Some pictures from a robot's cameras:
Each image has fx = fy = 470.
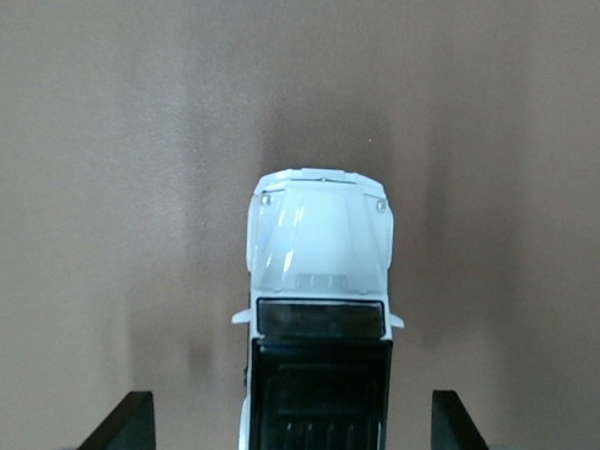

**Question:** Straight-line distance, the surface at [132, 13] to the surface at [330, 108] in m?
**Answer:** Approximately 0.081 metres.

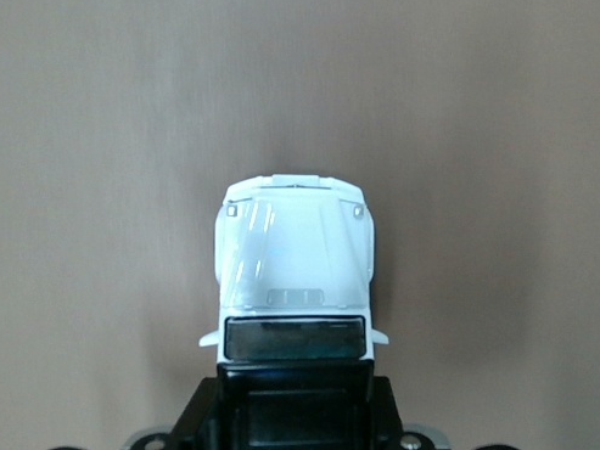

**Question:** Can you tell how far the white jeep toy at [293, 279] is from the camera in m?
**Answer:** I'd estimate 0.137 metres.

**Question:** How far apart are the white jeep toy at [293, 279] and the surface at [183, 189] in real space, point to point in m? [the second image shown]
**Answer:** Just about 0.058 metres.

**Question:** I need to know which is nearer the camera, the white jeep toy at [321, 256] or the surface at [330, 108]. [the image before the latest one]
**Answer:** The white jeep toy at [321, 256], I think.

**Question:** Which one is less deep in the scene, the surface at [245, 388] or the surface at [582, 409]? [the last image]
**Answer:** The closer one is the surface at [245, 388].

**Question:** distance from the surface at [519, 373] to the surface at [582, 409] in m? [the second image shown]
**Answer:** Around 0.030 metres, point to point.

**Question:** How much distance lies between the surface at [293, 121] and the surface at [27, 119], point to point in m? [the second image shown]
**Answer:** About 0.092 metres apart.

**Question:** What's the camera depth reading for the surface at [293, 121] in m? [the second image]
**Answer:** Close to 0.167 metres.

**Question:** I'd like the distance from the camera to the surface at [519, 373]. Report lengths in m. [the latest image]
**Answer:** 0.175 metres from the camera.

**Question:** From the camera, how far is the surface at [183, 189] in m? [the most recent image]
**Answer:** 0.168 metres from the camera.

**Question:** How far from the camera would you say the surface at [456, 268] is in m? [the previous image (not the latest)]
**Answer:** The depth is 0.189 metres.

